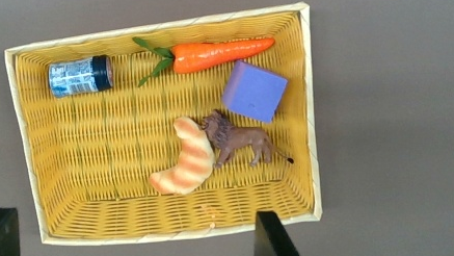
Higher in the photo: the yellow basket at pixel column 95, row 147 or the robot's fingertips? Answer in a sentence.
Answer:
In the photo, the yellow basket at pixel column 95, row 147 appears higher than the robot's fingertips.
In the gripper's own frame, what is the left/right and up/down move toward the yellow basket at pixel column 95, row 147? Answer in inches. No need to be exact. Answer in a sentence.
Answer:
The alignment correction needed for the yellow basket at pixel column 95, row 147 in the gripper's frame is 4 in to the left and 4 in down.
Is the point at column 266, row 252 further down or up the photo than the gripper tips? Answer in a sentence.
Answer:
In the photo, the point at column 266, row 252 appears further down.
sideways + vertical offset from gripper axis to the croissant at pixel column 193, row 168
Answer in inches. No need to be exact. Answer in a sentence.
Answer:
In gripper coordinates, pointing the fingers straight at the croissant at pixel column 193, row 168 calls for a shift of 2 in to the right and 5 in down.
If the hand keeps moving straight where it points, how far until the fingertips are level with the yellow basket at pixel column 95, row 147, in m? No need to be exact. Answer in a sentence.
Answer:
Along the tool axis, the yellow basket at pixel column 95, row 147 sits beyond the tool tip by 0.42 m.
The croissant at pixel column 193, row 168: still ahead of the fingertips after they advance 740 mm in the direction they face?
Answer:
no
